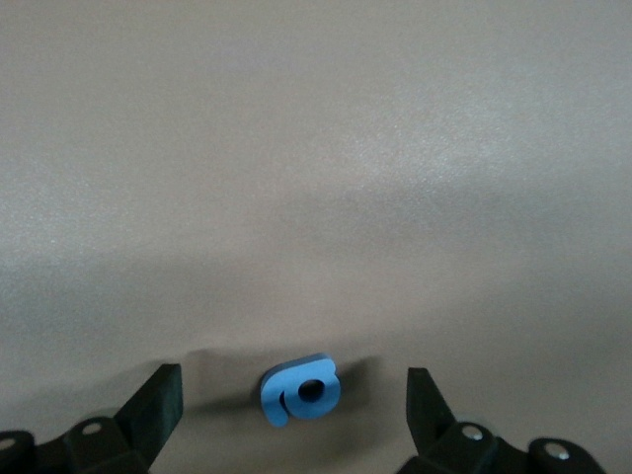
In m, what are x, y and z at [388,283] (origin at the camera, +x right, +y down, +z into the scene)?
(0.031, 0.019, 0.170)

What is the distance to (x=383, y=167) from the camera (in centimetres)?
16.7

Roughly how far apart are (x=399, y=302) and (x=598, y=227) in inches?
4.20

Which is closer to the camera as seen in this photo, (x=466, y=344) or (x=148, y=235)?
(x=148, y=235)

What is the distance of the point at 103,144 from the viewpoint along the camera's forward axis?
15.0cm

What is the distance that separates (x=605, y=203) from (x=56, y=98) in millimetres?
246

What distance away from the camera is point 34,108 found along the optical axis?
0.477 ft

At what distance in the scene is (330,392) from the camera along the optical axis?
6.28 inches

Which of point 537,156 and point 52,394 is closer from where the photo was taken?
point 52,394

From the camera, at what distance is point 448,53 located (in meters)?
0.169

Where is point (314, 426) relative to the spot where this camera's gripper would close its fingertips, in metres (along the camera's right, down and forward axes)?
(0.008, 0.019, 0.003)

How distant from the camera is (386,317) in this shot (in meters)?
0.170

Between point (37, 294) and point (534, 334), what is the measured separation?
21.7 cm

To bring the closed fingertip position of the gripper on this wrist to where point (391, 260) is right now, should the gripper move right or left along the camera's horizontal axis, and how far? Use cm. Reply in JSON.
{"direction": "right", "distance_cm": 4.2}

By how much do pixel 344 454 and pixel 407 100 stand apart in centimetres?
16.0

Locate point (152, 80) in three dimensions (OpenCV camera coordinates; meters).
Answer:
(-0.066, -0.064, 0.151)

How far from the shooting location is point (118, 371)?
15.4 centimetres

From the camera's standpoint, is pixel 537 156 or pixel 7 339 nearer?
pixel 7 339

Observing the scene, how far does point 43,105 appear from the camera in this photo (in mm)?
146

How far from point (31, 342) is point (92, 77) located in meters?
0.106

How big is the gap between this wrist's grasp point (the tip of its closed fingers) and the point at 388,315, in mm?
51

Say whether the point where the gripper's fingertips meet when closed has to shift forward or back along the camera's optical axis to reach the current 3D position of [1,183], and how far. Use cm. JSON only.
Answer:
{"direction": "back", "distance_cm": 2.0}

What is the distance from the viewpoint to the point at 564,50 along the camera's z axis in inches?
6.99

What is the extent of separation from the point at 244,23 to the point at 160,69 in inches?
1.53

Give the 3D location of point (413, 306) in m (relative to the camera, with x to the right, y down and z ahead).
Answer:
(0.042, 0.029, 0.172)
